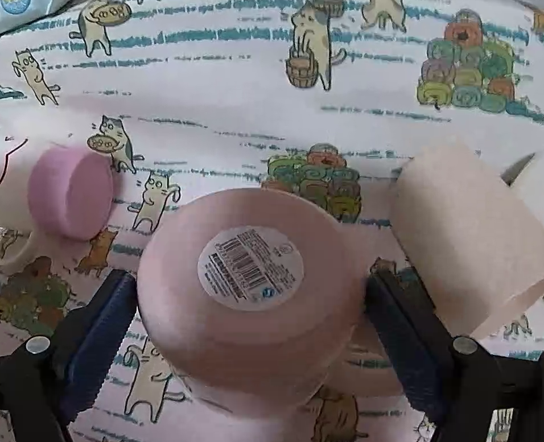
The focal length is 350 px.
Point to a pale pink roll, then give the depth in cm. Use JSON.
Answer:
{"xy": [472, 239], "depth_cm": 15.5}

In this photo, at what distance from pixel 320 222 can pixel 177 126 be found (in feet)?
0.48

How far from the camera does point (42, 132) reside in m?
0.24

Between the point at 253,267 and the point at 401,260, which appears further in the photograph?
the point at 401,260

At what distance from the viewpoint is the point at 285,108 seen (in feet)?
0.68

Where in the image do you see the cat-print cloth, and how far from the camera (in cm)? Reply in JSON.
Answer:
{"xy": [228, 69], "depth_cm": 19.2}

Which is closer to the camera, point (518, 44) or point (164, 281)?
point (164, 281)

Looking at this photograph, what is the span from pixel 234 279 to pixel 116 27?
0.555ft

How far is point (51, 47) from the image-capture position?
0.591 ft

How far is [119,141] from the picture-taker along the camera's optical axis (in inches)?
9.69

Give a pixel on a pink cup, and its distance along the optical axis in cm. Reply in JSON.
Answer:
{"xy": [245, 295], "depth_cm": 10.6}

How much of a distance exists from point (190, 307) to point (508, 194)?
179mm

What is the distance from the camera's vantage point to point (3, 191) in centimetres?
19.6

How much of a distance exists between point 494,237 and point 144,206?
242 mm

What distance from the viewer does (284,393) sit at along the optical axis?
11.6 cm

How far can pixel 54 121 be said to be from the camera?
23.3cm

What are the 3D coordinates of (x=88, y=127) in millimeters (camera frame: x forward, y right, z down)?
(238, -143, -70)

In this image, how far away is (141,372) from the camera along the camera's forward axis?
18.1 cm

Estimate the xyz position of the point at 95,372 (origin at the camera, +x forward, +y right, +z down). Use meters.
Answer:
(0.078, -0.045, 0.042)

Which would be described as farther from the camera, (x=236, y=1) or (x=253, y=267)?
(x=236, y=1)
